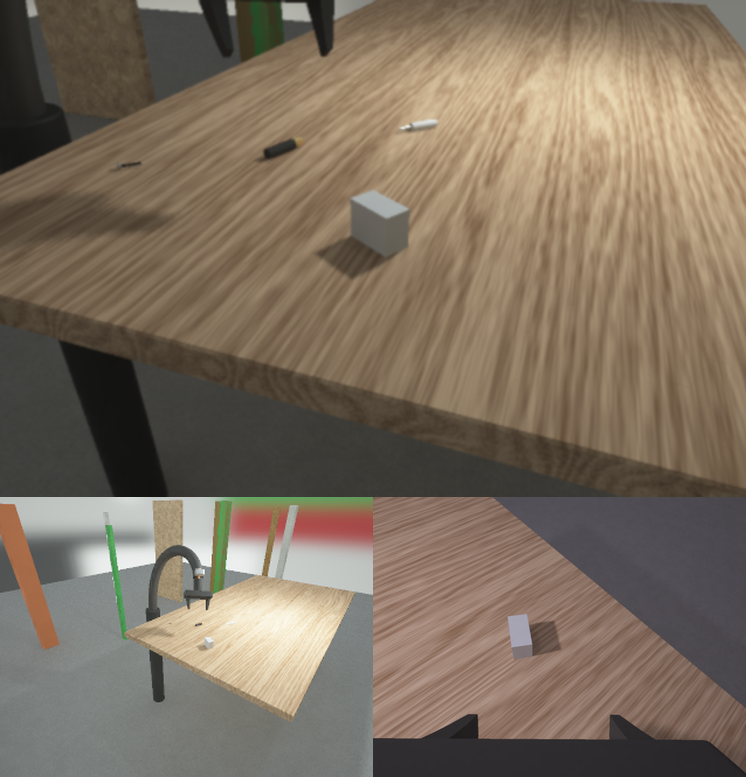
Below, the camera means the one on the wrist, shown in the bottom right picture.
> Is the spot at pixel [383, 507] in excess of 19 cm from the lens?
Yes
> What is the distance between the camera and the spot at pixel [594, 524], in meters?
1.666 m
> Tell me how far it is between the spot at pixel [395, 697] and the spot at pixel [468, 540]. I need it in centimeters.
28.5 cm
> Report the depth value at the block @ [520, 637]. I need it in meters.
0.289 m
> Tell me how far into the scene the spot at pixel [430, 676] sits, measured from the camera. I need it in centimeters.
29.0 cm
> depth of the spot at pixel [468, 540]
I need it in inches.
16.3 in
